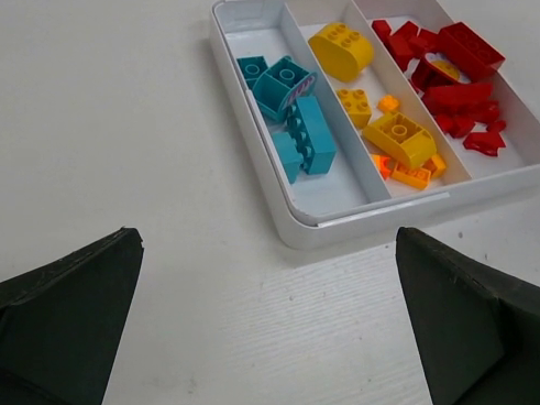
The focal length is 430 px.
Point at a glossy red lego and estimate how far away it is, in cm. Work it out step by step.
Location: (463, 46)
Opposite edges: (442, 30), (493, 73)
Apparent size = sqrt((493 - 442)^2 + (73 - 30)^2) = 67 px
Real size ≈ 6.8 cm
Distance = focal length * real size / apparent size = 430 * 6.8 / 67 = 43.6 cm
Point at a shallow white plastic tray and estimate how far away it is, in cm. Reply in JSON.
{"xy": [285, 29], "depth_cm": 46.6}
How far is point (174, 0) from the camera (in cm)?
48.9
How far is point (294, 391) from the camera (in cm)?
28.7
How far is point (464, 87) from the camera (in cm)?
41.2
